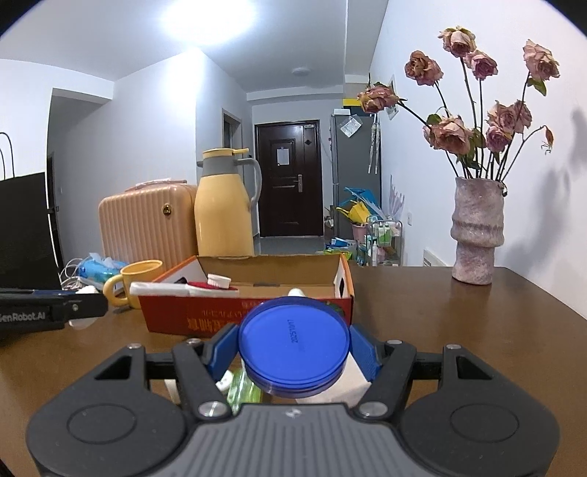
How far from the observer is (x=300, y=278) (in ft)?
1.903

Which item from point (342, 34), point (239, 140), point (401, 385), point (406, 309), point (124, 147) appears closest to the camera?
point (401, 385)

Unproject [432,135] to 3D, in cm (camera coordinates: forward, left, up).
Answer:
(47.0, -28.7, 27.0)

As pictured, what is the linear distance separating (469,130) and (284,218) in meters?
4.594

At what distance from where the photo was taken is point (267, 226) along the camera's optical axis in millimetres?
4967

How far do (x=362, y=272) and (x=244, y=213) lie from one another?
12.49 inches

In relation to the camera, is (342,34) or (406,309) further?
(342,34)

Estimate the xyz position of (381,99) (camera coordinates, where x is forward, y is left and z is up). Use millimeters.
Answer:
(410, -156, 300)

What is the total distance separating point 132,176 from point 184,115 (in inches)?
38.89

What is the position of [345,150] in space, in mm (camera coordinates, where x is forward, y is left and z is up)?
(2883, -575, 1299)

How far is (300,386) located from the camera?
11.7 cm

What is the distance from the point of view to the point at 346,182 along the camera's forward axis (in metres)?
2.975

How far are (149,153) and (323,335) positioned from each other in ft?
10.963

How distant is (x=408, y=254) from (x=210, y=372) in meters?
2.015

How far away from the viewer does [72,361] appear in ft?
0.962

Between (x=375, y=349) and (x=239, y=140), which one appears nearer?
(x=375, y=349)

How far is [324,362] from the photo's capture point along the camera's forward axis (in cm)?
12.7

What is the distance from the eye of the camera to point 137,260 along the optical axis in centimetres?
64.2

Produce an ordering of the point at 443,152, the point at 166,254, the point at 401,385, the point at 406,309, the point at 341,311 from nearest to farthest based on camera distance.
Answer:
the point at 401,385
the point at 341,311
the point at 406,309
the point at 166,254
the point at 443,152

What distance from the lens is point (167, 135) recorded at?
8.530 ft

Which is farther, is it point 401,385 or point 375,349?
point 375,349

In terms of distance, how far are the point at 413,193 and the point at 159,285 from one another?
176.7 centimetres

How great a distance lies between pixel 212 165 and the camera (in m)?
0.584
